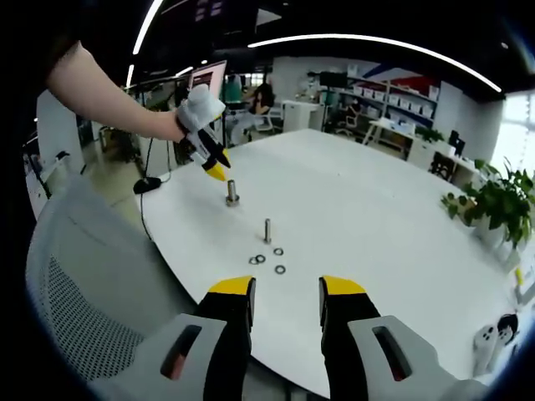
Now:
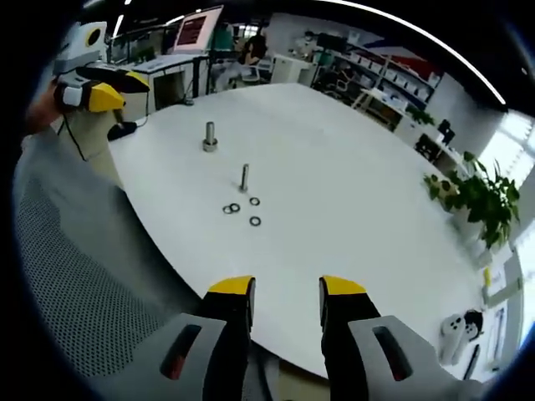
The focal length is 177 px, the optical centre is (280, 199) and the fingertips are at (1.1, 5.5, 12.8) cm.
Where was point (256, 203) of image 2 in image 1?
[280, 253]
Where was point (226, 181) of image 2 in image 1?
[250, 235]
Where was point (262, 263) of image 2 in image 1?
[288, 308]
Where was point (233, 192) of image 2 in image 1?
[258, 244]
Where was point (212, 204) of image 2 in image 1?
[239, 256]
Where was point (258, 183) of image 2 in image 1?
[282, 234]
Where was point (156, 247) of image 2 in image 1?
[185, 290]
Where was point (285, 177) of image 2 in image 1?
[306, 226]
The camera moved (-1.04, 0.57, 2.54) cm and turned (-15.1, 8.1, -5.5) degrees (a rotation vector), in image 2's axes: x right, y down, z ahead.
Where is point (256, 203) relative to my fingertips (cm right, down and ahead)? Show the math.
Match in image 1: (280, 253)
Lens distortion: small
Corrected for the turn = (280, 253) rotated by (15.1, -8.1, 5.5) degrees = (252, 204)
Parallax in x = 252 - 256 = -4 px, too small to triangulate
Depth ~ 31.4 cm
Right of the camera = (x - centre x) * depth / focal length = (256 - 280) * 31.4 / 177 = -4.3 cm
Down from the camera = (y - centre y) * depth / focal length = (203 - 199) * 31.4 / 177 = 0.7 cm
From the fingertips = (right, down, depth) - fingertips = (-4.3, 0.7, 31.4) - (1.1, 5.5, 12.8) = (-5.4, -4.8, 18.6) cm
Between the fingers? no
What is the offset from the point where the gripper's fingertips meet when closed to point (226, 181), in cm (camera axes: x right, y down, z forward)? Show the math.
Match in image 1: (250, 235)
Lens distortion: small
Corrected for the turn = (250, 235) rotated by (15.1, -8.1, 5.5) degrees = (223, 184)
Parallax in x = 223 - 226 = -3 px, too small to triangulate
Depth ~ 33.0 cm
Right of the camera ~ -10.5 cm
Down from the camera ~ -3.5 cm
From the fingertips = (right, down, depth) - fingertips = (-10.5, -3.5, 33.0) - (1.1, 5.5, 12.8) = (-11.6, -9.0, 20.2) cm
Between the fingers? no
